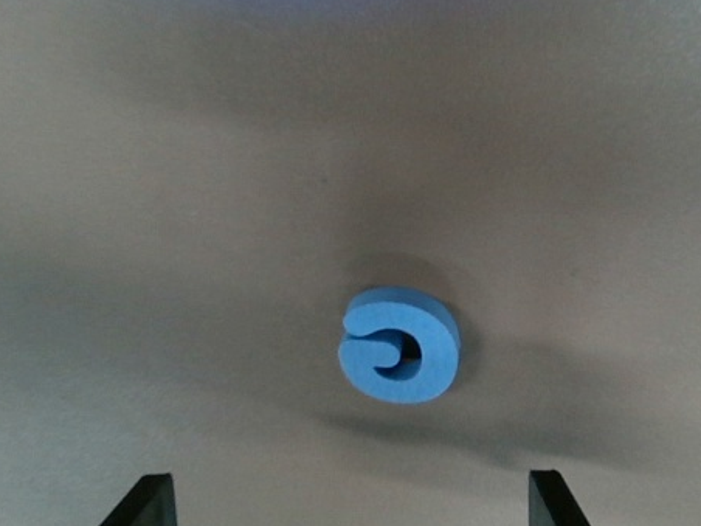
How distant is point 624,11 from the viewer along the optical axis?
113mm

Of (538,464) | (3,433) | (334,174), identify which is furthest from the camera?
(3,433)

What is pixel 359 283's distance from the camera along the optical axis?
0.156 m

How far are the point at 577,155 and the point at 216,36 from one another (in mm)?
85

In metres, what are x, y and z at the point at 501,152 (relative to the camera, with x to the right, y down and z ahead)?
(0.034, -0.024, 0.131)

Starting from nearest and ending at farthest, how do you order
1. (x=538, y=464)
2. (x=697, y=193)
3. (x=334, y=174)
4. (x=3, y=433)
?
(x=697, y=193)
(x=334, y=174)
(x=538, y=464)
(x=3, y=433)

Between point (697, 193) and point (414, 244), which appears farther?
point (414, 244)

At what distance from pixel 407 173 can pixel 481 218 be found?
0.020 metres

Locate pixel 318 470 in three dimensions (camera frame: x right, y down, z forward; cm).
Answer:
(-1.0, 6.6, 19.0)

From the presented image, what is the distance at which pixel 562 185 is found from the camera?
0.131m

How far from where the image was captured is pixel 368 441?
0.588ft

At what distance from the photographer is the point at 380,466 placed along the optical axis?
18.2cm

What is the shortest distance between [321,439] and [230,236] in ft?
0.227

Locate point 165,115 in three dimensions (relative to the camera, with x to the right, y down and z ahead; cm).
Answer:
(-4.5, -3.6, 14.9)

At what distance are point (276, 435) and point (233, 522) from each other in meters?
0.048

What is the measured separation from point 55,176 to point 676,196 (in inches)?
6.13

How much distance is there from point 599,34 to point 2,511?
26.8cm

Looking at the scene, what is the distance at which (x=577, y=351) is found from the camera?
148 millimetres

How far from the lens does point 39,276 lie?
0.184 meters

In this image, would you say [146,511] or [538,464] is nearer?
[146,511]

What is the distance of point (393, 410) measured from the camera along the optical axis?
0.172m

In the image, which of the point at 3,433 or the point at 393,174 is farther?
the point at 3,433

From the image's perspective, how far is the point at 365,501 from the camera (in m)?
0.191
